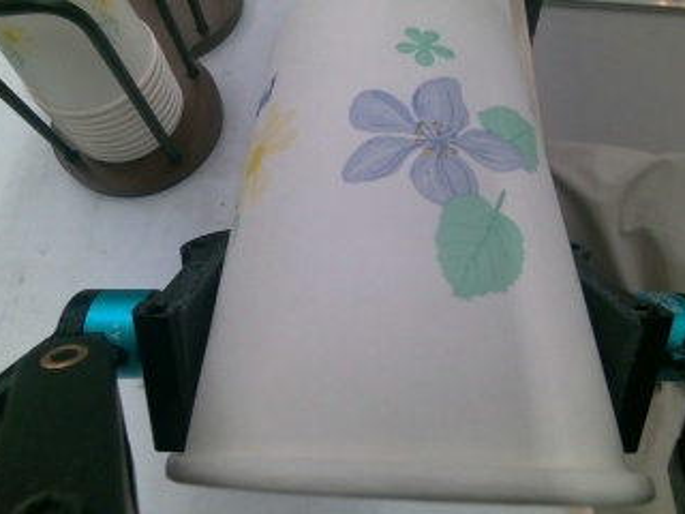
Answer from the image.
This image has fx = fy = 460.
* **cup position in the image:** (397, 266)
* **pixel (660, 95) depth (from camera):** 98.5cm.
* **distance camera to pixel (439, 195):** 7.5cm.
